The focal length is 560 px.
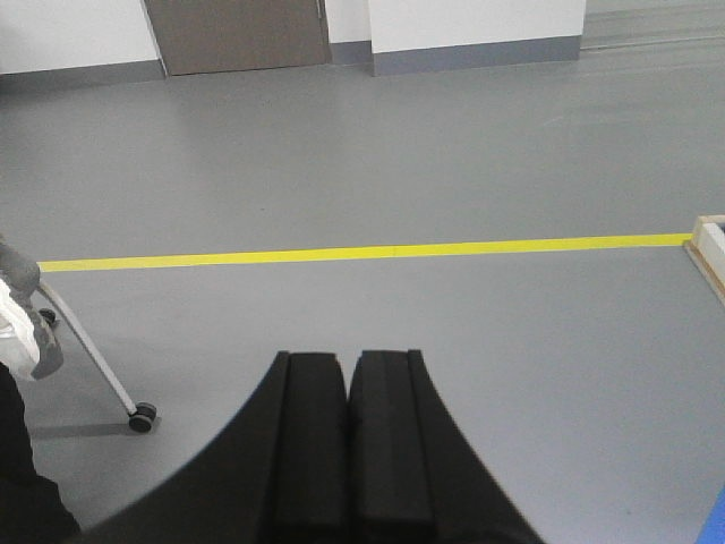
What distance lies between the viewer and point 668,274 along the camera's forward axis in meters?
1.415

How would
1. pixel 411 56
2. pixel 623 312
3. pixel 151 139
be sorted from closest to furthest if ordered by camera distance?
pixel 623 312 → pixel 151 139 → pixel 411 56

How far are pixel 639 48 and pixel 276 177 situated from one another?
6.062 feet

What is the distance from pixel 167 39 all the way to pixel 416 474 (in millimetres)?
3316

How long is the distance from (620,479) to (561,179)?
1.063 meters

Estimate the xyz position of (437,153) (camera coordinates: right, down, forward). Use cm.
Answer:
(33.0, -34.9, 208.5)

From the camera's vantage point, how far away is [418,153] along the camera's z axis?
82.81 inches

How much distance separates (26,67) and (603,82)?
3.035 metres

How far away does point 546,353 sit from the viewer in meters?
1.264

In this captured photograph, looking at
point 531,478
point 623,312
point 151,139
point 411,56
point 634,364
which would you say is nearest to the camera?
point 531,478

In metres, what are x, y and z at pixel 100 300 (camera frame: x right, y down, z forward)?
(-0.714, 0.154, 1.622)

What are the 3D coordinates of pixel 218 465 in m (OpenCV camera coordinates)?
(-0.022, 0.037, 0.095)

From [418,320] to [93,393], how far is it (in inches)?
31.35

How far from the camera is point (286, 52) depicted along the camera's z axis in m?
3.022

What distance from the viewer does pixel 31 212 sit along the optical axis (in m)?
2.106

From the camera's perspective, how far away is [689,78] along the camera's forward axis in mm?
2329

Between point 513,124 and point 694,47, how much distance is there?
3.639 ft

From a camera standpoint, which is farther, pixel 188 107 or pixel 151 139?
pixel 188 107

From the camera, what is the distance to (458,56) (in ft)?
8.880

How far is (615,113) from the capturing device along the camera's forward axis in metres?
2.160

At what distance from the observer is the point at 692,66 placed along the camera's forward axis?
95.63 inches

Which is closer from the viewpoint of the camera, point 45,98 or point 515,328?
point 515,328

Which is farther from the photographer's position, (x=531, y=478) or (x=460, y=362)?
(x=460, y=362)
